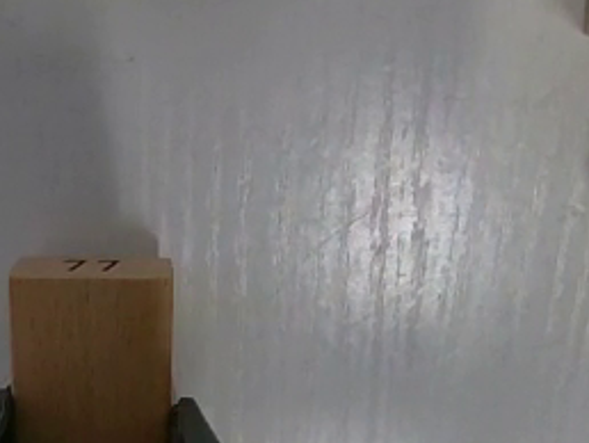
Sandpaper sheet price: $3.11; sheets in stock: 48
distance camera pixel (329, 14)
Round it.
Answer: 0.14 m
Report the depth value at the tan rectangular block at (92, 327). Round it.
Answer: 0.13 m
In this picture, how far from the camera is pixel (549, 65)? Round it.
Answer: 0.15 m
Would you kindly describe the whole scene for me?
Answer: A brown wooden block with dark marks on its top edge sits at the lower left, between dark gripper fingers. Behind it is a plain grey surface with streaky texture and a bright patch of reflected light on the right. A small bit of something brownish just shows in the top right corner.
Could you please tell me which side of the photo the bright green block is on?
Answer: It's on the left, but it's brown, not green.
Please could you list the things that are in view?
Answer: I can see a wooden block with dark marks, dark gripper fingertips, a shiny grey surface and a sliver of something brownish in the top corner.
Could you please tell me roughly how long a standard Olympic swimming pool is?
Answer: 50 metres
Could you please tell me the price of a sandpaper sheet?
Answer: $3.11
